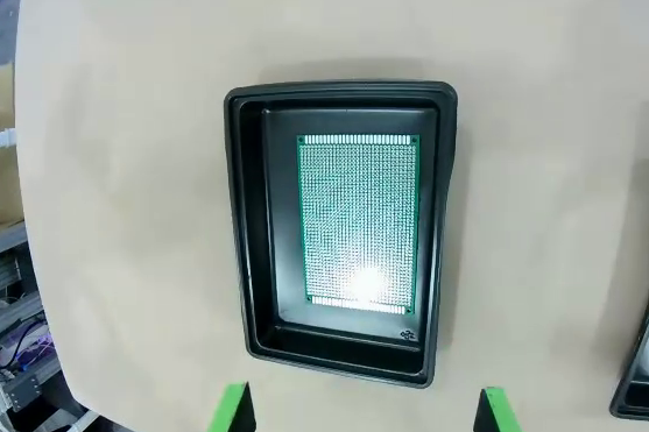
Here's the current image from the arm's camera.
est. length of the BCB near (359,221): 0.120 m
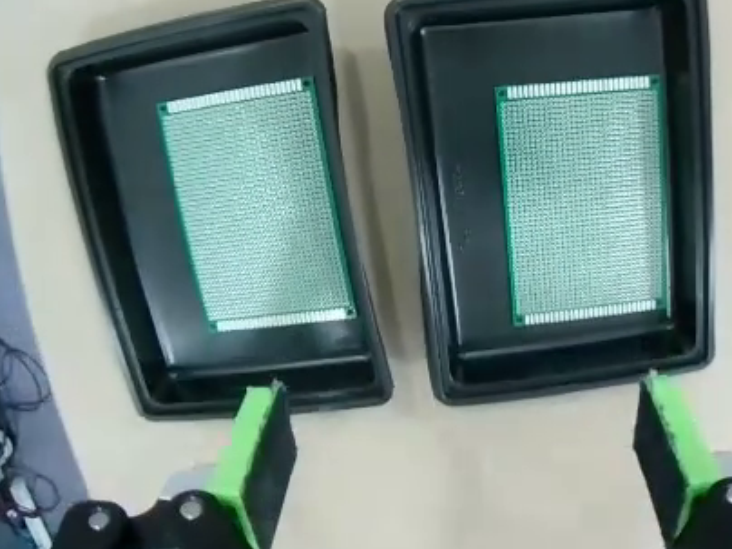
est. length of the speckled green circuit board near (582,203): 0.120 m
